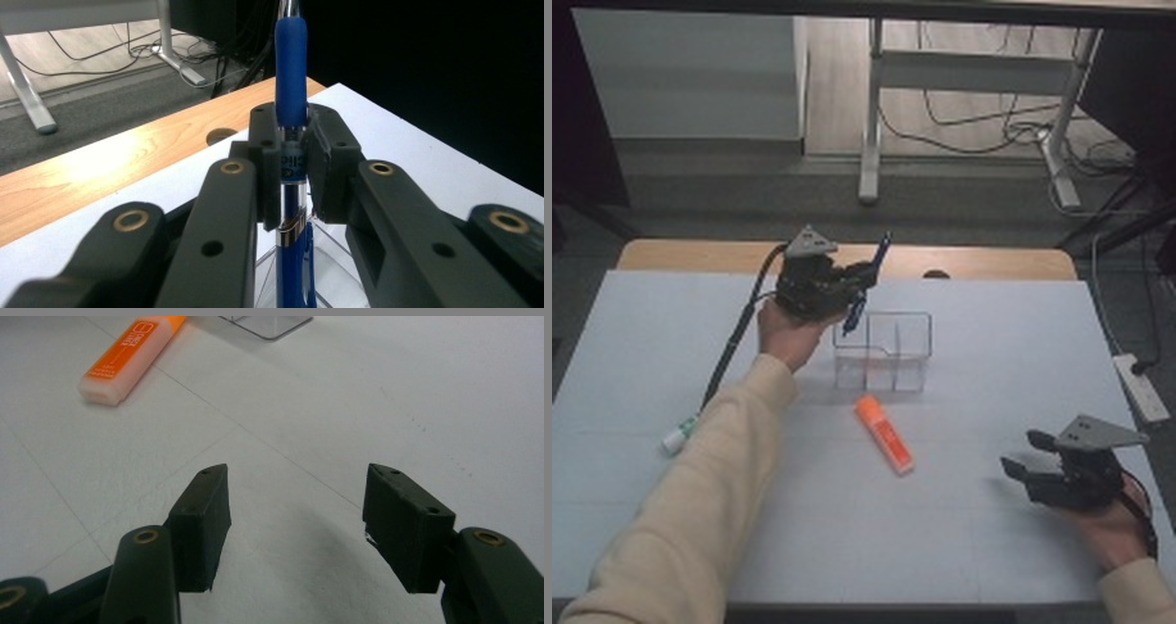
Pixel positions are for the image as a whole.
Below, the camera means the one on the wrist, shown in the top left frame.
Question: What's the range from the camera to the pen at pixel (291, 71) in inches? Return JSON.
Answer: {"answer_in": 3.9}

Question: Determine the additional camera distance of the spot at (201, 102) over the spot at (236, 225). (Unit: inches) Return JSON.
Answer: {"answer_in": 55.9}

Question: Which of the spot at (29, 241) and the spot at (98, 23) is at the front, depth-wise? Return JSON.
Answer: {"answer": "spot at (29, 241)"}

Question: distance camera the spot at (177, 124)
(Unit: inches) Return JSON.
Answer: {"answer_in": 14.7}

